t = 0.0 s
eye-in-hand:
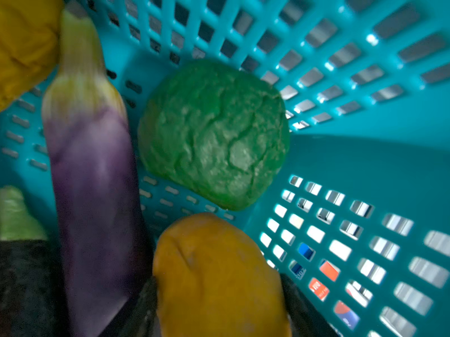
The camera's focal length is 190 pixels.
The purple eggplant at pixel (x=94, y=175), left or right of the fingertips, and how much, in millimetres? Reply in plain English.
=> The off-center distance of the purple eggplant at pixel (x=94, y=175) from the gripper centerline is 50 mm to the left.
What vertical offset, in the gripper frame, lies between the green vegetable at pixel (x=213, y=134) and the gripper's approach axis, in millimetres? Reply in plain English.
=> Measured in the wrist cam image, the green vegetable at pixel (x=213, y=134)'s vertical distance from the end effector's aim line is 68 mm up.
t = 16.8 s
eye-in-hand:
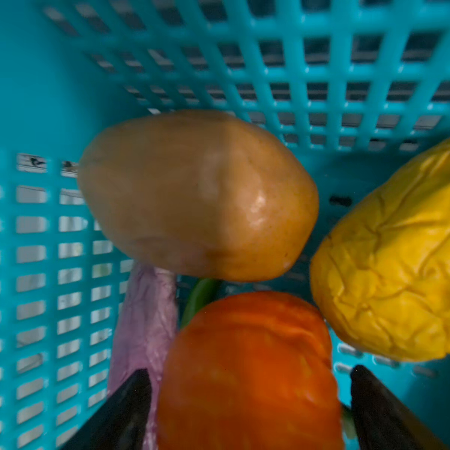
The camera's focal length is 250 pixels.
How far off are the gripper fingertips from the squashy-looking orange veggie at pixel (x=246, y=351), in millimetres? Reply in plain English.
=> Straight-line range from the fingertips to the squashy-looking orange veggie at pixel (x=246, y=351): 33 mm.
